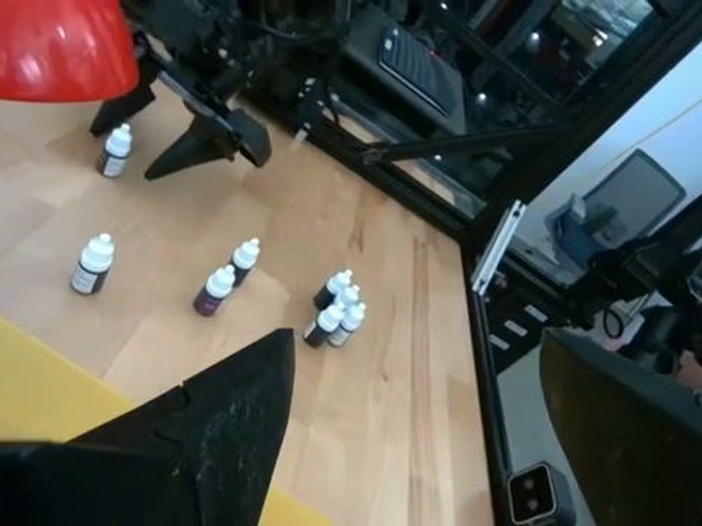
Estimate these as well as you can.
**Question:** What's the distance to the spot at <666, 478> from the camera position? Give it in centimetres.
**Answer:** Roughly 5.9 cm

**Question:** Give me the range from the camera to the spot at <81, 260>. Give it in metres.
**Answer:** Roughly 0.305 m

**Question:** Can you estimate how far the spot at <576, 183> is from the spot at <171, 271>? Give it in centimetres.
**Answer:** Roughly 321.8 cm

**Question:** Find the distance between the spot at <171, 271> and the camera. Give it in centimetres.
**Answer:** Roughly 37.6 cm

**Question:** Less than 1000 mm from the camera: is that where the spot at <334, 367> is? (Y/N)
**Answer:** Y

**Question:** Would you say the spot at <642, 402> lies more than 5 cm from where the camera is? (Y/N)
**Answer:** Y

